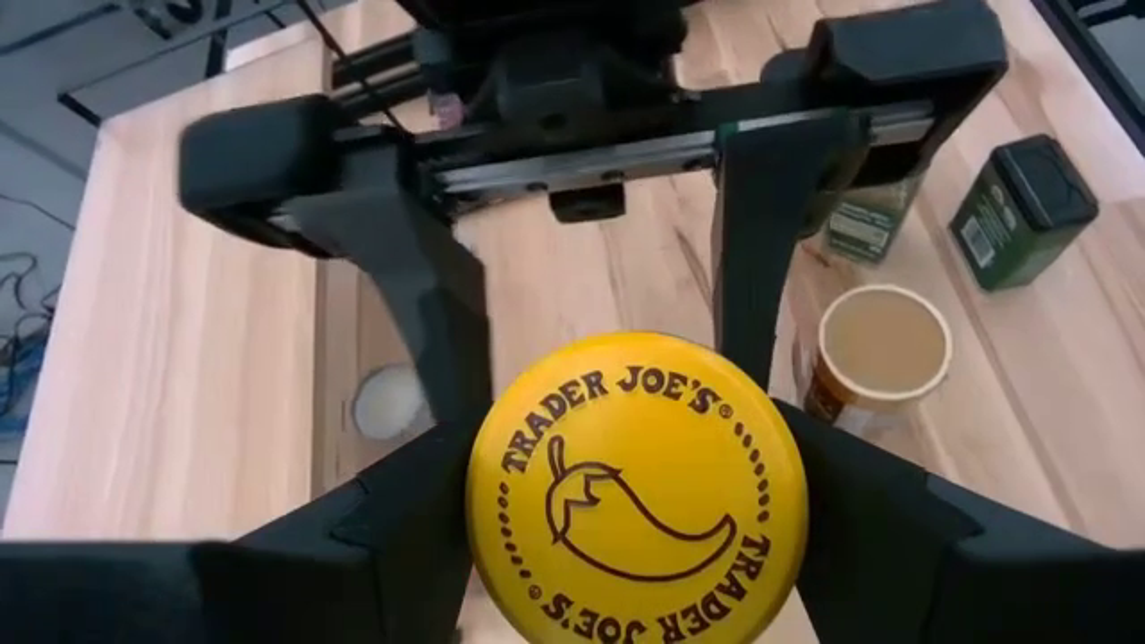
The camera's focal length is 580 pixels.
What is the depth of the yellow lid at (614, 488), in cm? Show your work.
Physical size ≈ 4.5 cm
Opposite edges: (467, 488), (804, 488)
Apparent size = 804 - 467 = 337 px
Distance from the camera = focal length * physical size / apparent size = 580 * 4.5 / 337 = 7.7 cm
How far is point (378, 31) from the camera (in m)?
0.631
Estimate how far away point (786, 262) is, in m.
0.124
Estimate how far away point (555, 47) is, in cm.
12.9
